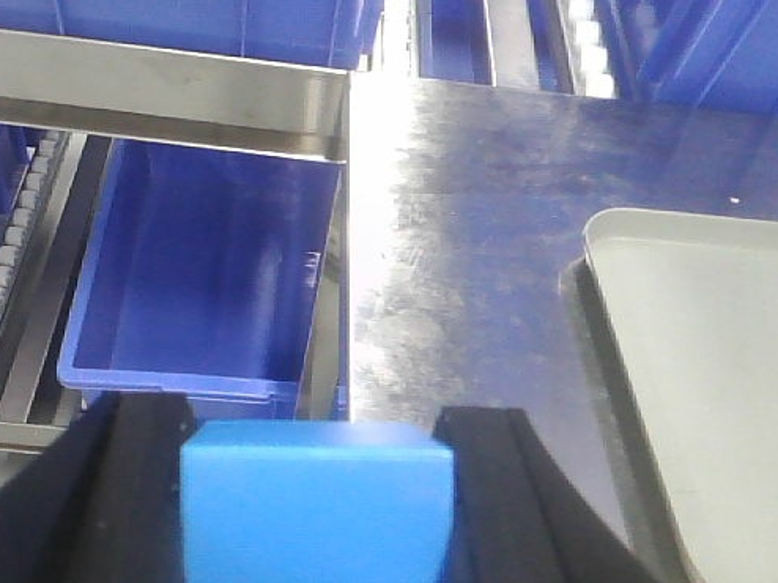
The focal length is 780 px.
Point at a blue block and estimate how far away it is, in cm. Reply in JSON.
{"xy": [317, 522], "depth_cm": 9.2}
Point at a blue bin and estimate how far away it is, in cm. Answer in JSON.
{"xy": [303, 5], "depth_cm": 55.6}
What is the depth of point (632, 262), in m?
0.460
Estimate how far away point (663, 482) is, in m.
0.341
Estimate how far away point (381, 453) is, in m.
0.093
